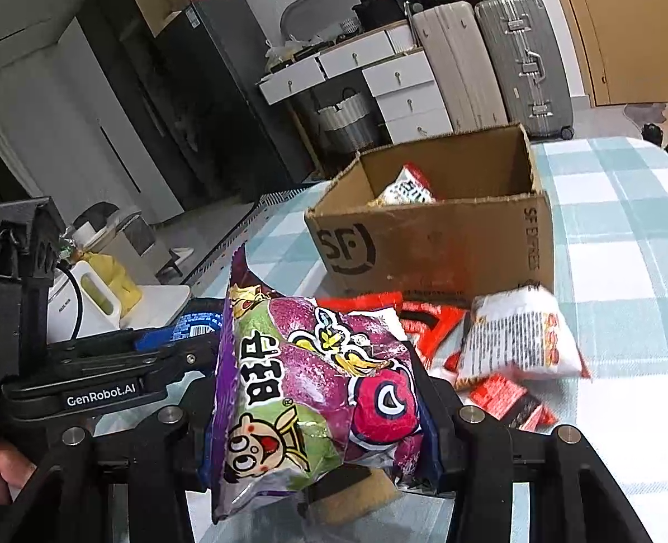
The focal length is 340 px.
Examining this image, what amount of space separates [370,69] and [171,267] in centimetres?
142.7

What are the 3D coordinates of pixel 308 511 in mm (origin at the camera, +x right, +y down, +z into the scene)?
(-13, 142, 167)

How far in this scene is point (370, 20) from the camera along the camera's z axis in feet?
4.183

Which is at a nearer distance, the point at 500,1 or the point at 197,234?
the point at 500,1

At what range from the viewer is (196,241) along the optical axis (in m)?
2.113

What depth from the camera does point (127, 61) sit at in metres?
1.851

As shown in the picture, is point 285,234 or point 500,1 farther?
point 500,1

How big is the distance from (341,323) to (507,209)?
0.131 m

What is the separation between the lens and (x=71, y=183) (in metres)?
2.306

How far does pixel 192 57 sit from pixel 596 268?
2.157 meters

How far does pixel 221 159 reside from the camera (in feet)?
6.983

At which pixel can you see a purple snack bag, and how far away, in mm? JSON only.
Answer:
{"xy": [309, 393], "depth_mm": 83}

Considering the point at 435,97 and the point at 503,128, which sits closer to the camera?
the point at 503,128

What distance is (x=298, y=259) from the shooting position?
41.2 cm

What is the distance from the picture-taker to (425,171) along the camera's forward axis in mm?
330

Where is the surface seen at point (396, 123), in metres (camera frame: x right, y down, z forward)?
(0.308, -0.718, 1.545)

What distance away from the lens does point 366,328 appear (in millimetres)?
105

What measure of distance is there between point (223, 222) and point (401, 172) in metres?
2.024
